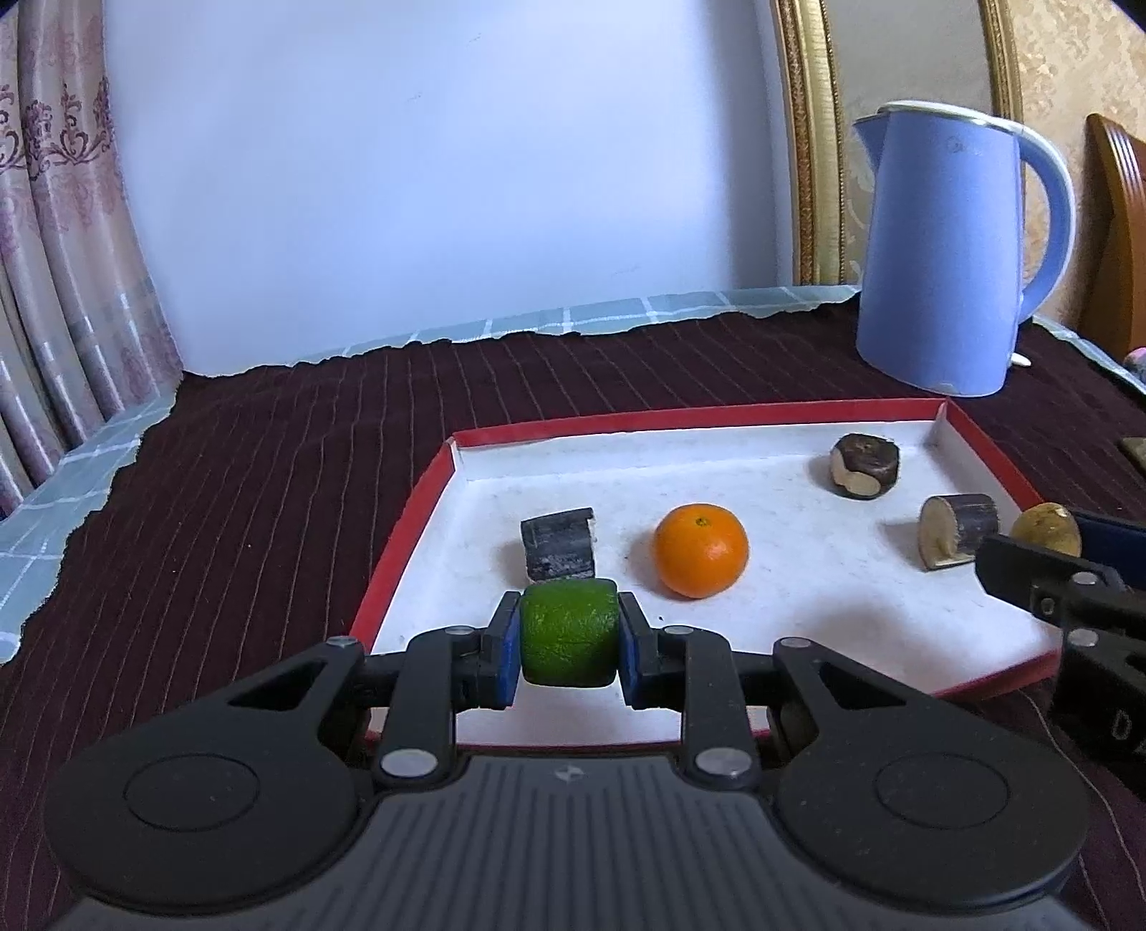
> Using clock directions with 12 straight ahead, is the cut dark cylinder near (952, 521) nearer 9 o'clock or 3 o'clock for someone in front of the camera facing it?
9 o'clock
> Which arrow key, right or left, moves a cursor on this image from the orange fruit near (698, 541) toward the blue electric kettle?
right
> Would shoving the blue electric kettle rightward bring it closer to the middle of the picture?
no
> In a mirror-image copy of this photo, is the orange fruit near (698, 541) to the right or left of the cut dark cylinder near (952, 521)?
right
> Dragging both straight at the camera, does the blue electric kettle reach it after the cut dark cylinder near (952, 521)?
yes
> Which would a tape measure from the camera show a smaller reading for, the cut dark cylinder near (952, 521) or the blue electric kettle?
the cut dark cylinder
